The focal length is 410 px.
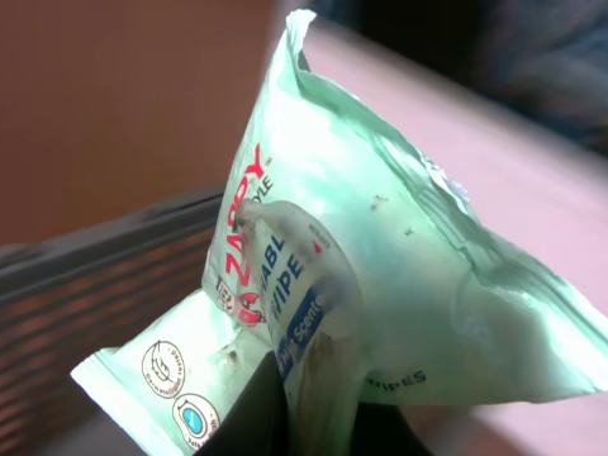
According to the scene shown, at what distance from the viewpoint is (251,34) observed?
54.1 cm

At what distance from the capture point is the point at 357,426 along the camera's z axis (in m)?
0.06

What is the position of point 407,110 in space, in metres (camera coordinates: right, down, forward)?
(0.130, -0.147, 0.515)

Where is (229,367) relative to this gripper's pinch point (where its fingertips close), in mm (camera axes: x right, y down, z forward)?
(-22, 8, 27)

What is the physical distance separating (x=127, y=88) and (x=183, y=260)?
20.2cm

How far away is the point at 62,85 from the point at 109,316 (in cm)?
22.8

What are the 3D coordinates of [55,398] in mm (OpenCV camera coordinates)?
(-235, 161, 388)

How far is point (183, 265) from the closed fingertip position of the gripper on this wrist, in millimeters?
352

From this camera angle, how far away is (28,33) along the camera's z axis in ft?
1.17

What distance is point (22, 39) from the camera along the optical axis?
1.171ft

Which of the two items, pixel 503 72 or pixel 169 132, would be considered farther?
pixel 169 132

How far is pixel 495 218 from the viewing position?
494 mm

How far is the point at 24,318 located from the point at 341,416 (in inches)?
13.27

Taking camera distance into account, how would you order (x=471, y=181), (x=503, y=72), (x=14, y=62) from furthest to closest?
(x=471, y=181)
(x=503, y=72)
(x=14, y=62)

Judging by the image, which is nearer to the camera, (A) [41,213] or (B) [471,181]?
(A) [41,213]

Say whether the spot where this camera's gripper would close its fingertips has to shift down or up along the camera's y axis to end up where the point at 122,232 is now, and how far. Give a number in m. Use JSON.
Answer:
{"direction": "up", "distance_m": 0.030}

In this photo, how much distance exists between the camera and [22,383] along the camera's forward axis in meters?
0.35

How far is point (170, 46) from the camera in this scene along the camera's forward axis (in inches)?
18.27

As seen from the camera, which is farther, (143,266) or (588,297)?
(588,297)

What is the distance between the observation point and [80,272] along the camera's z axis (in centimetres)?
33.6

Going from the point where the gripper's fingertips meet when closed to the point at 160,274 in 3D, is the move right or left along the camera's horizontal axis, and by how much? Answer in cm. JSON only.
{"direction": "left", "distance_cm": 14.2}

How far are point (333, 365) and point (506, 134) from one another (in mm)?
465

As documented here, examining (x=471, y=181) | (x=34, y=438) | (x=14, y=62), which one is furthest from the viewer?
(x=471, y=181)

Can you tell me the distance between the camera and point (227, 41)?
517mm

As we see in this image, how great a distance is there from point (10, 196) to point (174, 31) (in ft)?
0.81

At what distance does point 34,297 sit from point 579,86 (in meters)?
0.54

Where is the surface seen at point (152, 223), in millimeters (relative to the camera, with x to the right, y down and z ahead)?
(-137, -4, 373)
